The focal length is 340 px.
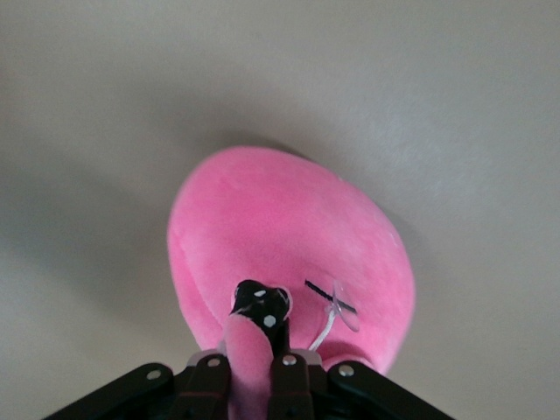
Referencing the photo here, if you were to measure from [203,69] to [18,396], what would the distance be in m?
0.441

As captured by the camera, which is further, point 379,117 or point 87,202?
point 87,202

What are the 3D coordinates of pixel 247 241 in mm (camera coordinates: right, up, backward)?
(-32, -27, -313)

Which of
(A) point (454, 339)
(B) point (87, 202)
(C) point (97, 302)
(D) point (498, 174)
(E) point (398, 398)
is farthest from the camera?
(C) point (97, 302)

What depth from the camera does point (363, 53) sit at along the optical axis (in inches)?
10.25

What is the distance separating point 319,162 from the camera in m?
0.286

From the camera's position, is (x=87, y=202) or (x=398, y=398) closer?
(x=398, y=398)

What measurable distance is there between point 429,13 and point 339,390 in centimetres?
26.3

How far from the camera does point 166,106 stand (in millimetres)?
293

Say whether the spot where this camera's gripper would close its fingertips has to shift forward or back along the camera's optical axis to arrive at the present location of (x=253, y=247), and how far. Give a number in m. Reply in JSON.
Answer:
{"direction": "forward", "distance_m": 0.147}

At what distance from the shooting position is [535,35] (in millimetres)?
241

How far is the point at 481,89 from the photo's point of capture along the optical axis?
10.01 inches

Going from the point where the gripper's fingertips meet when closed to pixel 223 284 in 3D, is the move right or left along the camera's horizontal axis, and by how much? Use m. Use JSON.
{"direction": "left", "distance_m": 0.041}

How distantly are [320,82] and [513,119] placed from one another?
15.0cm

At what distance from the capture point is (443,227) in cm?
28.4

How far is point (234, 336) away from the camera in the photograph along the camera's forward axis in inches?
4.97

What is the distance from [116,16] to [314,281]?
0.886ft

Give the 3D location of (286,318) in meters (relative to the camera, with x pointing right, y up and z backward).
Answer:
(0.002, -0.047, -0.150)

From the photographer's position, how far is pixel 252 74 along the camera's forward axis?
10.89 inches

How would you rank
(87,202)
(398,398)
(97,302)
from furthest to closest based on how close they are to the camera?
(97,302)
(87,202)
(398,398)

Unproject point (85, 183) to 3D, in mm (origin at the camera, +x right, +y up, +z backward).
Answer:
(-189, 27, -323)

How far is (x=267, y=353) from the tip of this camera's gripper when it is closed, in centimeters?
4.5

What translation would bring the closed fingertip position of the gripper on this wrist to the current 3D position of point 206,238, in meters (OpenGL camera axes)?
(-0.060, 0.034, -0.156)

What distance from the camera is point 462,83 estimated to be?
0.255 meters

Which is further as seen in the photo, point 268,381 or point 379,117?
point 379,117

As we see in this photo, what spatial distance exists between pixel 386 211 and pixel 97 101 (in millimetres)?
273

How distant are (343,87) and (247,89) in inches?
3.09
